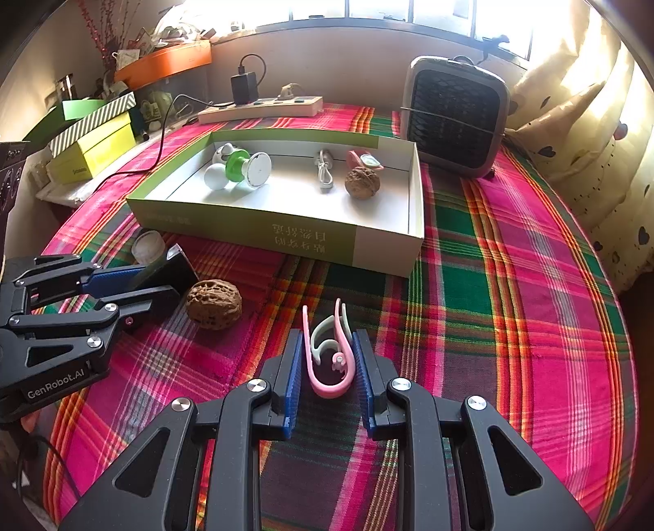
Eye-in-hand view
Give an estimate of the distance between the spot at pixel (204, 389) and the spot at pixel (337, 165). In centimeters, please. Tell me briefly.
Straight line: 23 cm.
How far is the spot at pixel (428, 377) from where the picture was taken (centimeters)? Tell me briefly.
Looks like 11 cm.
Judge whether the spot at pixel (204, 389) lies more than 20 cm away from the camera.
no
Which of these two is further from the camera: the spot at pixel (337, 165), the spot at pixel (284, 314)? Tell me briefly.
That's the spot at pixel (337, 165).
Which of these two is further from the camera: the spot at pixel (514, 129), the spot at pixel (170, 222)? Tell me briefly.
The spot at pixel (514, 129), by depth.
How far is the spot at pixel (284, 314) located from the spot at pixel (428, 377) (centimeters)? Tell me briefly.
~9 cm
